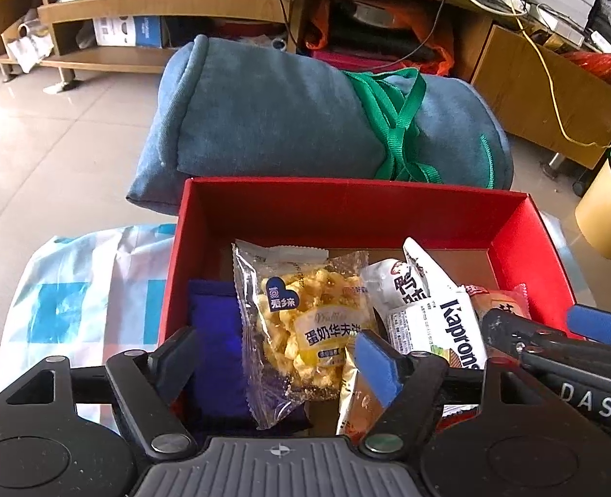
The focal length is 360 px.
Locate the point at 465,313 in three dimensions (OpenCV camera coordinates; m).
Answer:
(0.100, 0.040, 0.208)

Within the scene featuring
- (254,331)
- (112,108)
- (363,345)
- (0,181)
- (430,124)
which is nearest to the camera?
(363,345)

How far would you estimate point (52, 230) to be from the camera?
574 millimetres

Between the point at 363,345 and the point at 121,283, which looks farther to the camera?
the point at 121,283

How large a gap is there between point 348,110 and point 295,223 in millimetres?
119

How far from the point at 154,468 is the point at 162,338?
13.0cm

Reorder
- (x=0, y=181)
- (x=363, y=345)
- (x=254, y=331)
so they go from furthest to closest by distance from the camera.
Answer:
1. (x=0, y=181)
2. (x=254, y=331)
3. (x=363, y=345)

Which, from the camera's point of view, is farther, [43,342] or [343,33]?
[343,33]

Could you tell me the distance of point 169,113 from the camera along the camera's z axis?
237mm

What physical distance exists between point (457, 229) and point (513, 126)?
60.9 cm

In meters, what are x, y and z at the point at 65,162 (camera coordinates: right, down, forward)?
(-0.546, -0.201, 0.681)

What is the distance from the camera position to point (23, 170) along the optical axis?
657 millimetres

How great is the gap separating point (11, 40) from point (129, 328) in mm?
1166

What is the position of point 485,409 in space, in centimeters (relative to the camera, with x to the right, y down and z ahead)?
(4.1, 3.5, 6.7)

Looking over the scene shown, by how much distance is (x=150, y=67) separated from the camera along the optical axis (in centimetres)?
73.9

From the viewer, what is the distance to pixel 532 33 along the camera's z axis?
1.792 ft

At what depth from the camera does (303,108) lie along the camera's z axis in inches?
11.20

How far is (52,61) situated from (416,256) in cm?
108.3

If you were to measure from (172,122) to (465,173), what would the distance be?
26.8cm

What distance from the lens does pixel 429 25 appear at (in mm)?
663

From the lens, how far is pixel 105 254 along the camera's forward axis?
10.56 inches

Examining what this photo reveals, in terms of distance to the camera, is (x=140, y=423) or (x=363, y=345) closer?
(x=140, y=423)

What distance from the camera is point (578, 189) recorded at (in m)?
0.84
